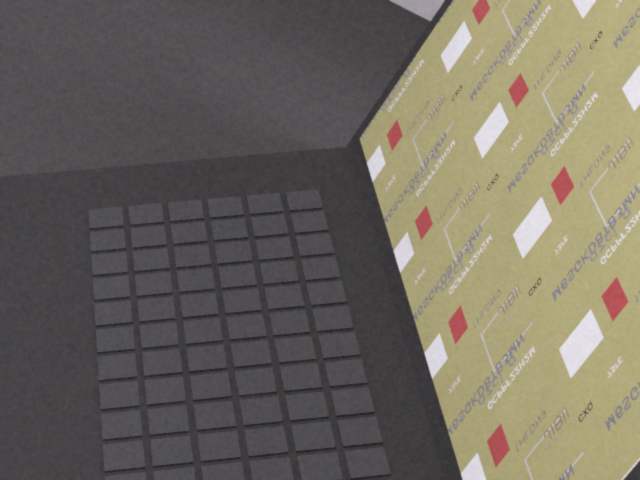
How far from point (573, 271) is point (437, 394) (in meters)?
0.089

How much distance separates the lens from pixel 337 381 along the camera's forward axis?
74.7 cm

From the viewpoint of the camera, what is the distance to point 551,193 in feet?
2.319

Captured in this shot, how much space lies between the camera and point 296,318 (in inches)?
30.85

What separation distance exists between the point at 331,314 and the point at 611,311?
0.580 ft

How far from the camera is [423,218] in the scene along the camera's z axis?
0.797 metres

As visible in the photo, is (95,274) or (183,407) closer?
(183,407)

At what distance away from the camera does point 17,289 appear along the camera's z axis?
80.6cm

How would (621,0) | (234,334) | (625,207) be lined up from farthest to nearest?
(234,334)
(621,0)
(625,207)

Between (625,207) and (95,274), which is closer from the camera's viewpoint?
(625,207)

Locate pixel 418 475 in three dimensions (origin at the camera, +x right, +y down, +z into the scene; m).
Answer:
(0.039, 0.092, 0.701)

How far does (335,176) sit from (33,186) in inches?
5.82

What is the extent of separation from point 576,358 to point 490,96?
17.3cm

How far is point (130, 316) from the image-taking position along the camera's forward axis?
0.786m

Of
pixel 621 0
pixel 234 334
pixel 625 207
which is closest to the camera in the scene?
pixel 625 207

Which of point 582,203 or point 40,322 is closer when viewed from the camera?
point 582,203

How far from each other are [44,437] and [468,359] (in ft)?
0.570

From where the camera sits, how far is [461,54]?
32.47 inches

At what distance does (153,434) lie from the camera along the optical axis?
722 millimetres

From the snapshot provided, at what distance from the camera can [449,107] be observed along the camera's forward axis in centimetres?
81.5

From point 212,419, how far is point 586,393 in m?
0.169

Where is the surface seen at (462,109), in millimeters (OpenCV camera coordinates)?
(64, -59, 803)

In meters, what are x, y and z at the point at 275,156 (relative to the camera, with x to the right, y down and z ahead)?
(-0.022, -0.042, 0.895)
